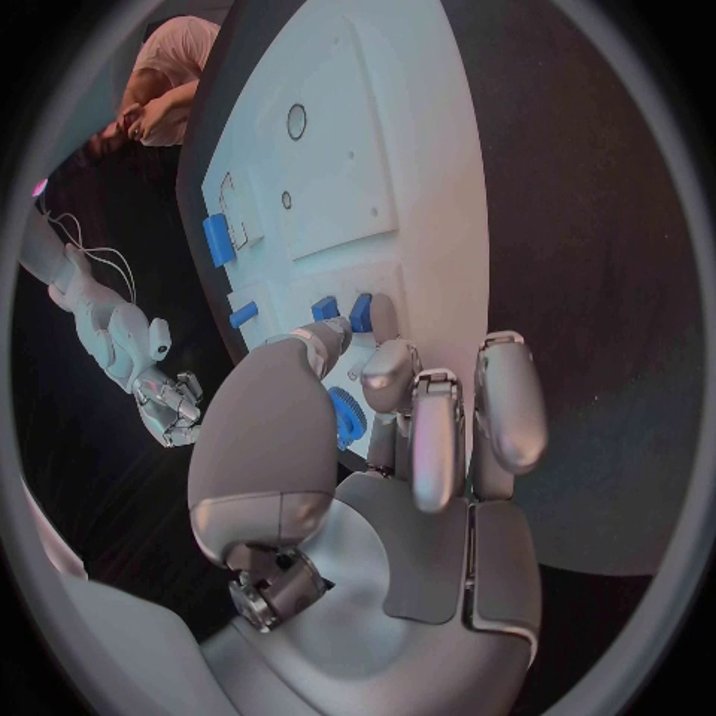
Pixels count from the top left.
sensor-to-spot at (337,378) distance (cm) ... 21.1
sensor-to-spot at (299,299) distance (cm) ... 18.2
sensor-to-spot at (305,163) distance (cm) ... 11.4
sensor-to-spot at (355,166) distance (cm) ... 9.7
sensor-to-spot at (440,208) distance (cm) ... 8.9
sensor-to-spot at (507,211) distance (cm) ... 7.1
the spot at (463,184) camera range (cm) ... 7.7
